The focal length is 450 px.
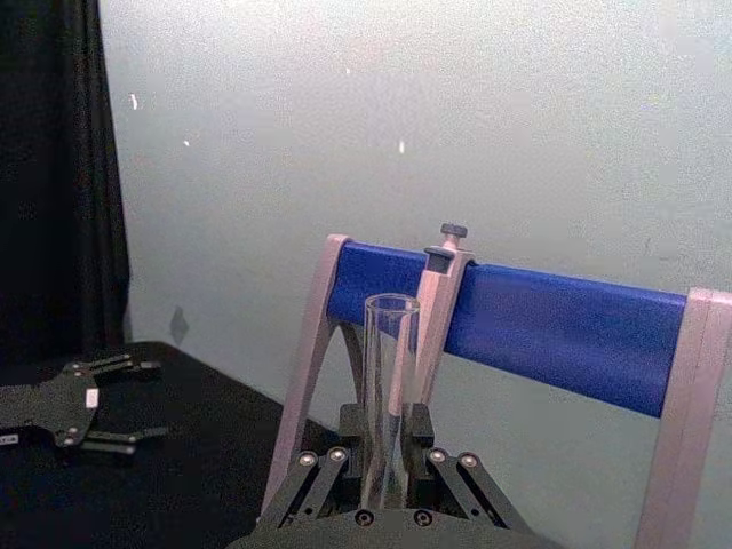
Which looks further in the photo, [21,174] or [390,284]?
[21,174]

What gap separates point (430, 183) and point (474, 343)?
0.670ft

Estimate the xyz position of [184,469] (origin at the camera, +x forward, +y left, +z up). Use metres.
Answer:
(0.489, 0.195, -0.213)

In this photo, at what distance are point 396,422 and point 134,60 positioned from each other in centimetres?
91.0

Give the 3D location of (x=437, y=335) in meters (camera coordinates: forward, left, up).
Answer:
(0.307, -0.051, -0.042)

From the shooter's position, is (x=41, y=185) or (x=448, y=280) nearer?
(x=448, y=280)

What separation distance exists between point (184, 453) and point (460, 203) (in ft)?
1.370

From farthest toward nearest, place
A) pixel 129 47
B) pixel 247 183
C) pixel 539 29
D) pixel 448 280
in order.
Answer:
pixel 129 47, pixel 247 183, pixel 539 29, pixel 448 280

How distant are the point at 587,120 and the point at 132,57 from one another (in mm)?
805

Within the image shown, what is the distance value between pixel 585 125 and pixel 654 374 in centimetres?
21.2

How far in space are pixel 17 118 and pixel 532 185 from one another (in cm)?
89.7

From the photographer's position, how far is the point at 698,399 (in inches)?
8.85

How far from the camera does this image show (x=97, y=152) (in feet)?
2.851

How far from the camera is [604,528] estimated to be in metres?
0.385

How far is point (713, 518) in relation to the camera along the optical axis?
0.332m

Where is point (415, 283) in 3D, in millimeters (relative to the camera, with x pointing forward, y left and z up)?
(347, -41, -6)

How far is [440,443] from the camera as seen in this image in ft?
1.577

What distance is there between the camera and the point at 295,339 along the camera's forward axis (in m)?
0.622

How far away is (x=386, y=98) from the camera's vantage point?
480 mm

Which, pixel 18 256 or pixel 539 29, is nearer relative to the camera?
pixel 539 29

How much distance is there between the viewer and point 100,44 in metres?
0.870

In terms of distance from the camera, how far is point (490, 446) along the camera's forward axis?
1.462 ft

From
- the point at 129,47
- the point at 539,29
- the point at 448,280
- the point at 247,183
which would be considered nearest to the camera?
the point at 448,280
